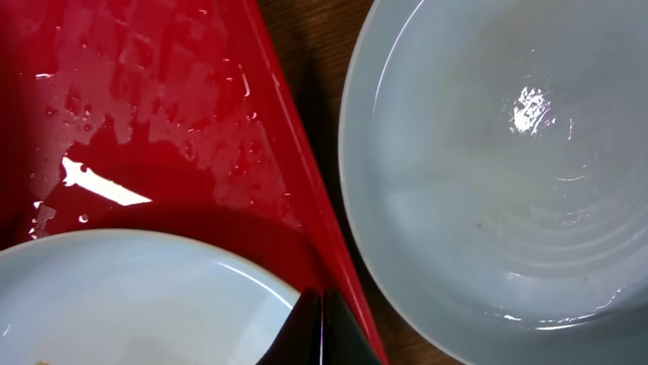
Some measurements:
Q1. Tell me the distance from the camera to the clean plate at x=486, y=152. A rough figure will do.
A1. 13cm

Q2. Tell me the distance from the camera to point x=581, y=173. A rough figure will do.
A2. 13cm

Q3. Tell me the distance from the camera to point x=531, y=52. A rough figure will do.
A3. 12cm

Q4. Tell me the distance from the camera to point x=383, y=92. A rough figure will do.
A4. 12cm

